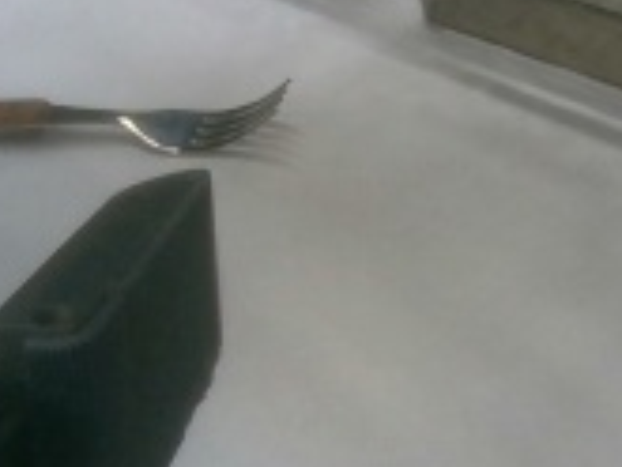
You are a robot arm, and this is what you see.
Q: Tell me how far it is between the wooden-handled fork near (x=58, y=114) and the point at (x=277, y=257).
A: 5.1 inches.
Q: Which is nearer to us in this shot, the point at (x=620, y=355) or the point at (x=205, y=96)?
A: The point at (x=620, y=355).
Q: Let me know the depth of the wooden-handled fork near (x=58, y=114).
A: 13.1 inches.
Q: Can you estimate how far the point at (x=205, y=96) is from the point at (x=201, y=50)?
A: 1.3 inches.
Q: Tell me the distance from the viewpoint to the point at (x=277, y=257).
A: 10.2 inches.
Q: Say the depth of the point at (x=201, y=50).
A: 13.9 inches.
